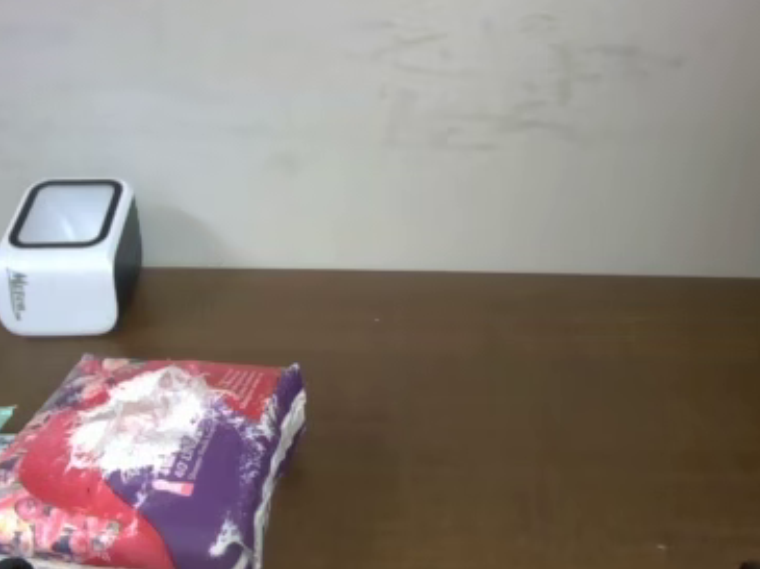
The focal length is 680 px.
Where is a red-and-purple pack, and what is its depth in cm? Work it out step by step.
Pixel: (123, 490)
Edges: (3, 456), (271, 487)
Size in pixels = √((271 - 3)² + (487 - 456)²) = 270 px
Physical size ≈ 12.0 cm
Distance = focal length × physical size / size in pixels = 680 × 12.0 / 270 = 30.2 cm
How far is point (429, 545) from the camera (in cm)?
33.2
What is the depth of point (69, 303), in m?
0.498
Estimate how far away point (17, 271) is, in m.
0.485
